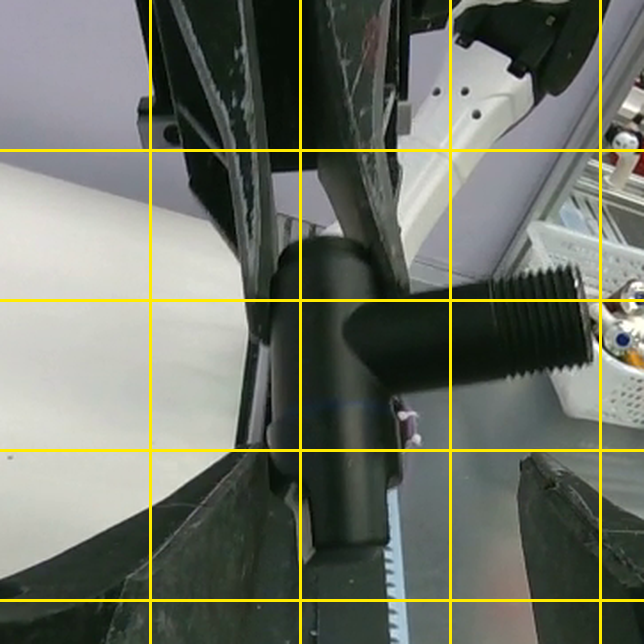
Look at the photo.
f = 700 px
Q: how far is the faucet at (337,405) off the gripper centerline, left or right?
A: From here, 0.009 meters left.
